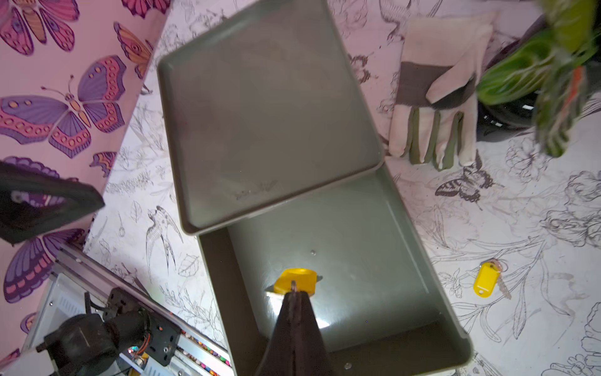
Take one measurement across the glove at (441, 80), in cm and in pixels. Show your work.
Real span ≈ 24.2 cm
Edge pixels: (430, 159), (451, 18)
Span in the image = √((451 − 430)² + (159 − 18)²) = 143 px
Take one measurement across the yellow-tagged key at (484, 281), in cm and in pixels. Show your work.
Real span ≈ 4.9 cm
Edge pixels: (479, 295), (493, 263)
Span in the image = √((493 − 479)² + (295 − 263)²) = 35 px
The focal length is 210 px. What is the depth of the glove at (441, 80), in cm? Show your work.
Depth = focal length × real span / span in the image = 210 × 24.2 / 143 = 35.5 cm
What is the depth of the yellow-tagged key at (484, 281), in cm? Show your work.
Depth = focal length × real span / span in the image = 210 × 4.9 / 35 = 29.4 cm
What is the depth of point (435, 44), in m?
0.37
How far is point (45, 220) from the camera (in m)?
0.13
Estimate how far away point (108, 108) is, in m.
0.56
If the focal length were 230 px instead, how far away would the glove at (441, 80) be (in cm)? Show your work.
Depth = focal length × real span / span in the image = 230 × 24.2 / 143 = 38.9 cm
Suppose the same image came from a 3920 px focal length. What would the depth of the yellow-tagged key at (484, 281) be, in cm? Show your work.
Depth = focal length × real span / span in the image = 3920 × 4.9 / 35 = 548.8 cm
